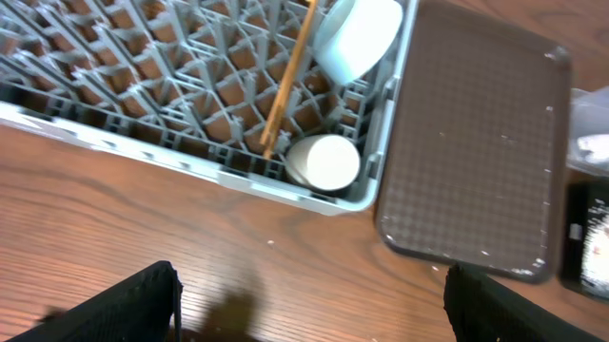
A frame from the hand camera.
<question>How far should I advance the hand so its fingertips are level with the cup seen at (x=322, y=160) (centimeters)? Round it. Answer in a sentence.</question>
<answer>The fingertips would draw level with the cup seen at (x=322, y=160) after a forward move of 23cm.</answer>
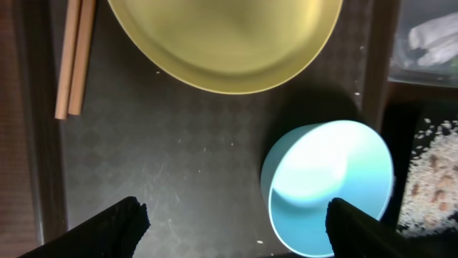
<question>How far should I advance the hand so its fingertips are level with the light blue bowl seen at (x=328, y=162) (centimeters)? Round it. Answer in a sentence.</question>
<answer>The fingertips would draw level with the light blue bowl after a forward move of 13cm.</answer>
